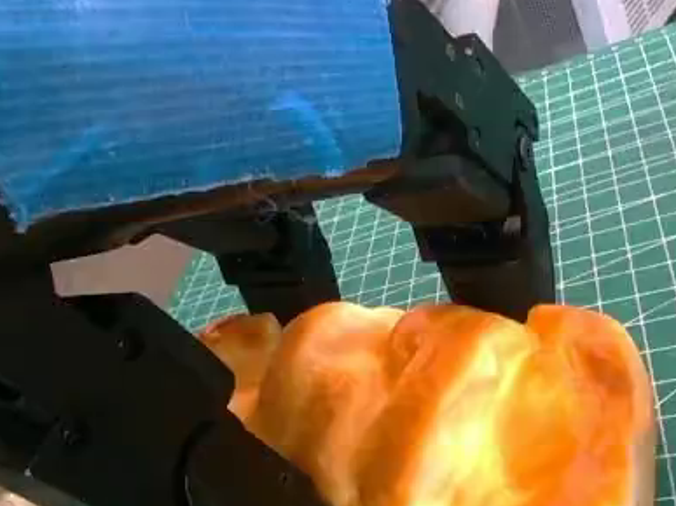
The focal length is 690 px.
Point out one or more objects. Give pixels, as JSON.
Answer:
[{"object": "bread", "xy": [474, 452]}]

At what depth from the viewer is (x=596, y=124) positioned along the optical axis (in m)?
0.244

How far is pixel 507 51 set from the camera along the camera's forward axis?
1.632m

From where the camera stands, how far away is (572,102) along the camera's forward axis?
0.263 meters

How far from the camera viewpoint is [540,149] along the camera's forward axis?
0.249 m

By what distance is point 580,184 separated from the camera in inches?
8.79

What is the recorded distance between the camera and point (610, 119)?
0.242 m

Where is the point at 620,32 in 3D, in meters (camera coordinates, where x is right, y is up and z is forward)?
(0.610, 0.476, 1.452)

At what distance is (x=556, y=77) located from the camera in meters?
0.283

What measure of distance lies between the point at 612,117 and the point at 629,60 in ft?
0.129

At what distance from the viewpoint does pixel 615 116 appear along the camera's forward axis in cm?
24.2

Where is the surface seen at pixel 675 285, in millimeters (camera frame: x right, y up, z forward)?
(88, -8, 173)
